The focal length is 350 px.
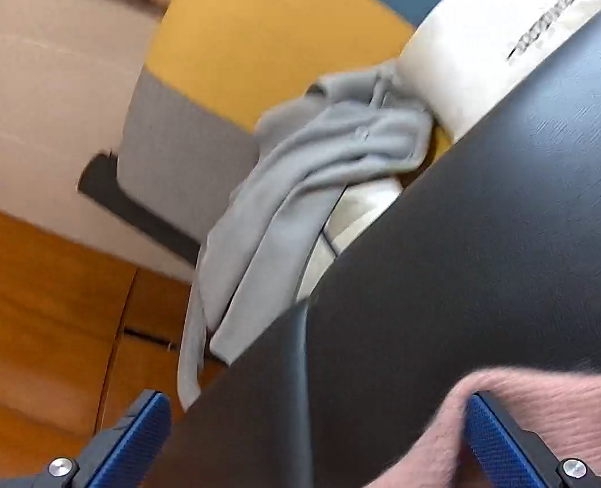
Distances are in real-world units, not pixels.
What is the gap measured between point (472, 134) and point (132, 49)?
3.297ft

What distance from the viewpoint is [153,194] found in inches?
36.80

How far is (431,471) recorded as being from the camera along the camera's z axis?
99mm

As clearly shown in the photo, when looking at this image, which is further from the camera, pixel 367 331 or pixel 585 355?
pixel 367 331

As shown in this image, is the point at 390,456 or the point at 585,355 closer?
the point at 585,355

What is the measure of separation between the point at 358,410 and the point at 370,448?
0.087ft

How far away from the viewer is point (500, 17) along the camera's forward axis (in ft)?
1.020

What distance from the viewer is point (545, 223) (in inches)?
5.14

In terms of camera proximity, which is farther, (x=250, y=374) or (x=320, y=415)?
(x=250, y=374)

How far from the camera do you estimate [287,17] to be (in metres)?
0.580

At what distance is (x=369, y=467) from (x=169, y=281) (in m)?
1.418

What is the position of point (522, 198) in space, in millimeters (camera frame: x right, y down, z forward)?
(108, -26, 147)

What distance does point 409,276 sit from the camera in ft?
0.655

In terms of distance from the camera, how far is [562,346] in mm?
103

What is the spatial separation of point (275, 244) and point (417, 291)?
394 mm

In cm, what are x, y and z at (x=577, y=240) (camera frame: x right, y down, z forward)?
(11.5, -0.5, 11.3)

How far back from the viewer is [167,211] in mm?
965

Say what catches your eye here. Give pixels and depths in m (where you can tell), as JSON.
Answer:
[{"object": "black padded tabletop", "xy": [488, 242], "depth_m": 0.157}, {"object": "white printed cushion", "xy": [534, 20]}]
